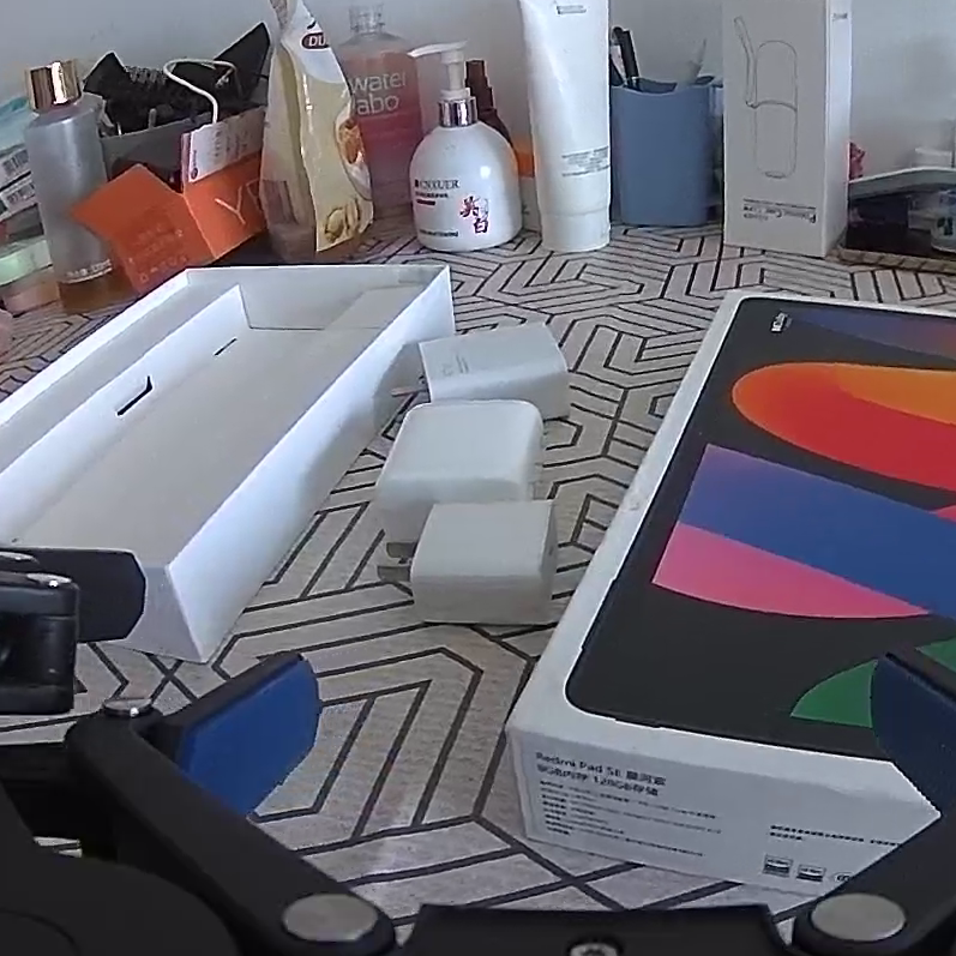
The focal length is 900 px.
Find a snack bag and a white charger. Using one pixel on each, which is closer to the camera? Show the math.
Snack bag: pixel (314, 179), depth ~ 52.9 cm
White charger: pixel (494, 364), depth ~ 37.7 cm
Compare the depths: 37.7 < 52.9
Closer: white charger
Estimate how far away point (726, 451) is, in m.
0.280
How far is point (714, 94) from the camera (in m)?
0.586
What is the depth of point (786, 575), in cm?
22.5
